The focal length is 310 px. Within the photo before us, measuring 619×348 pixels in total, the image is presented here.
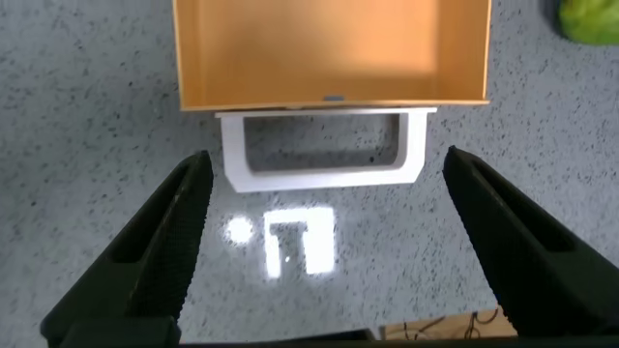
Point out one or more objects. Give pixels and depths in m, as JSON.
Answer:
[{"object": "tray", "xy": [329, 48], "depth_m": 0.246}, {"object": "handle", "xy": [324, 176], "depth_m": 0.227}]

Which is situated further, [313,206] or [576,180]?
[576,180]

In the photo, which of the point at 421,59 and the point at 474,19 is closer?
the point at 474,19

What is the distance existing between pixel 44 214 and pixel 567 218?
46.0 cm

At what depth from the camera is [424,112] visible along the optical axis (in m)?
0.224

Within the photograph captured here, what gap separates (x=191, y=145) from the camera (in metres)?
0.242

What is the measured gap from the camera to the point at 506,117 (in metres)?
0.278

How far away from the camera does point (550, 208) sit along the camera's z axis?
29.9 cm

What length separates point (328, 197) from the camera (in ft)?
0.868

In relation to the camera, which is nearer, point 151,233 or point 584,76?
point 151,233

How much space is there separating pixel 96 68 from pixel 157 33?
0.166 ft

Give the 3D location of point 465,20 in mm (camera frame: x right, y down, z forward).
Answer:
(114, -107, 218)

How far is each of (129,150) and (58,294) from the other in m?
0.128

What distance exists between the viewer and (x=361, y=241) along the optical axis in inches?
10.82

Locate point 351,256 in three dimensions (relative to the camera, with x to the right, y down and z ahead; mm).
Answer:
(42, 74, 276)

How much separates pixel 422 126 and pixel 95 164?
0.806 feet

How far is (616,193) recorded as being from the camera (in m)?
0.308

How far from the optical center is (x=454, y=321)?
0.994ft
